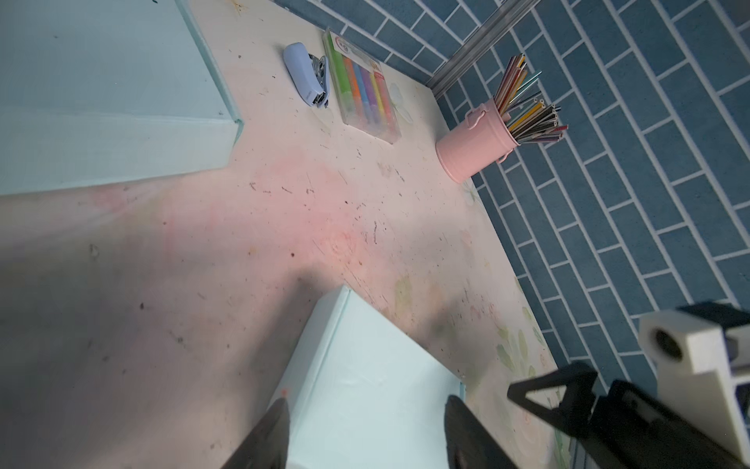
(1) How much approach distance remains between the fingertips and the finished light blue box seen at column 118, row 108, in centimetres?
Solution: 9.7 centimetres
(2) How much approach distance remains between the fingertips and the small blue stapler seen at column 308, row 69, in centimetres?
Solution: 28.7 centimetres
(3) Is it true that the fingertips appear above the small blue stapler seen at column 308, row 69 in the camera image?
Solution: no
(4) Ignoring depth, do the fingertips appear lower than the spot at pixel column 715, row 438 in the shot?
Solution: no
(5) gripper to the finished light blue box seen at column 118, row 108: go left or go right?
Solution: left
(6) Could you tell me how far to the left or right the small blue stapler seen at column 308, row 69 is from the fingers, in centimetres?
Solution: 5.8 centimetres to the left
